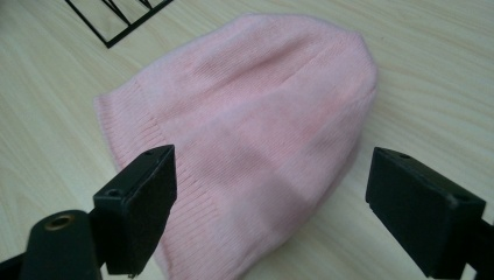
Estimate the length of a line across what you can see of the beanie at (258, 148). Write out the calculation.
Real span ~ 15.7 cm
Edge pixels: (203, 37), (297, 227)
Span in pixels = sqrt((297 - 203)**2 + (227 - 37)**2) = 212 px
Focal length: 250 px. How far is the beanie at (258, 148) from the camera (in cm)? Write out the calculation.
Depth = focal length * real span / span in pixels = 250 * 15.7 / 212 = 18.5 cm
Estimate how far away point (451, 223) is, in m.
0.061
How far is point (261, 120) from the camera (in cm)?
18.0
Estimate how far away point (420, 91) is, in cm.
20.1
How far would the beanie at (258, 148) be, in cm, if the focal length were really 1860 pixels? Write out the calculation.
Depth = focal length * real span / span in pixels = 1860 * 15.7 / 212 = 137.7 cm
